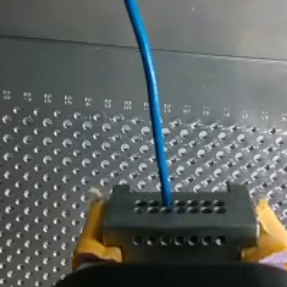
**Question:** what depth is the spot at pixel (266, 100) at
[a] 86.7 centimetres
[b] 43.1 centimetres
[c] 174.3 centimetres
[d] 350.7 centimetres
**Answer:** [b]

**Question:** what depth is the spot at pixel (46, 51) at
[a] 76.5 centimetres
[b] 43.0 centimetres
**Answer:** [b]

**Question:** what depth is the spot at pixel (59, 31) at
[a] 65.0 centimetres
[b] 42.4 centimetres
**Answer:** [b]

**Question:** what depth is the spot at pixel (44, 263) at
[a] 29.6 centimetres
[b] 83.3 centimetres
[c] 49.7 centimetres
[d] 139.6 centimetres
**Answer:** [c]

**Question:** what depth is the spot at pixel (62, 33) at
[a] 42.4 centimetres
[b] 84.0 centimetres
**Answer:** [a]

